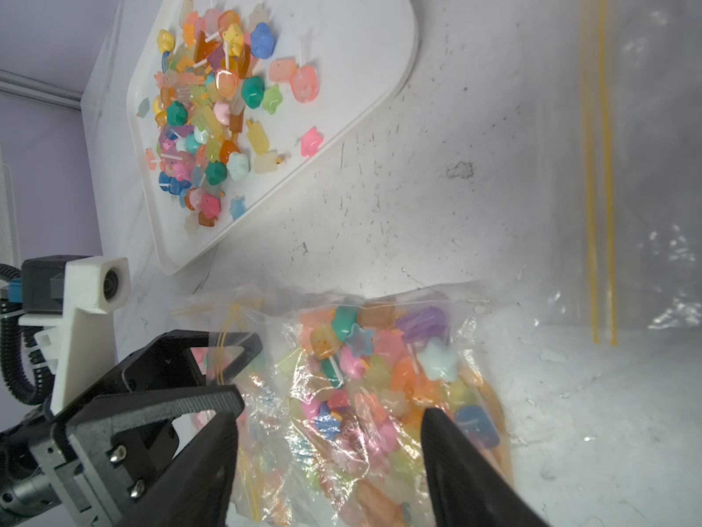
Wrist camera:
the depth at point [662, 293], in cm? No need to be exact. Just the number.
13
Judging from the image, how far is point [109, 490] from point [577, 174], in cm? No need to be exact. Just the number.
26
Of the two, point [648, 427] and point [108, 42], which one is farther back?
point [108, 42]
